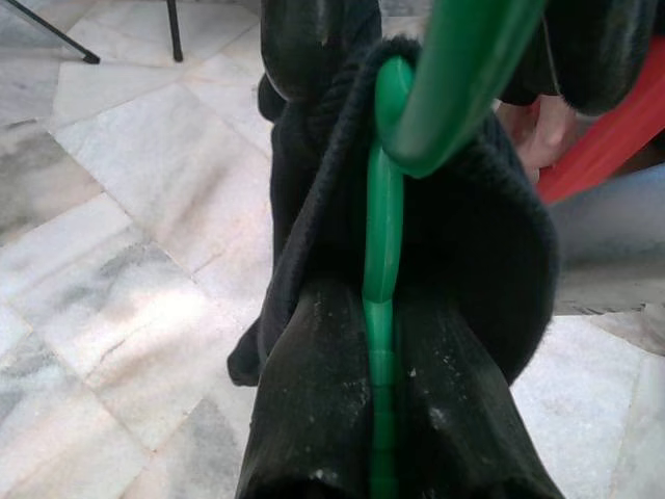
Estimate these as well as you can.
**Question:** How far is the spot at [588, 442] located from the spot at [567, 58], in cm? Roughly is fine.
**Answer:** About 90 cm

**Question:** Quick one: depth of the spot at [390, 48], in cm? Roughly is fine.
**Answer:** About 7 cm

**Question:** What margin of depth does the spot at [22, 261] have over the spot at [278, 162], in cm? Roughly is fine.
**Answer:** About 75 cm

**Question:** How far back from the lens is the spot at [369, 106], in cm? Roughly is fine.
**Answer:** About 7 cm

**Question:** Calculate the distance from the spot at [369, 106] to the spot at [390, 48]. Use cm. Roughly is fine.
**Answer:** About 1 cm

